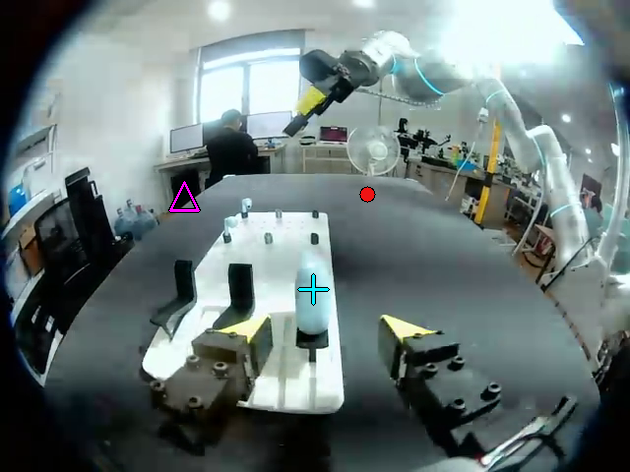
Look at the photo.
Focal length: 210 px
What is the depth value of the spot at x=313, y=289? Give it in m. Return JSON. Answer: {"estimate_m": 0.114}
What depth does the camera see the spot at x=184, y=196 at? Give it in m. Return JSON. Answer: {"estimate_m": 2.383}
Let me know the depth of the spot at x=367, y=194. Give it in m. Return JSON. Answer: {"estimate_m": 0.489}
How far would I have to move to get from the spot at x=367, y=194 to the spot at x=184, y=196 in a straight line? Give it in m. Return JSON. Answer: {"estimate_m": 2.848}
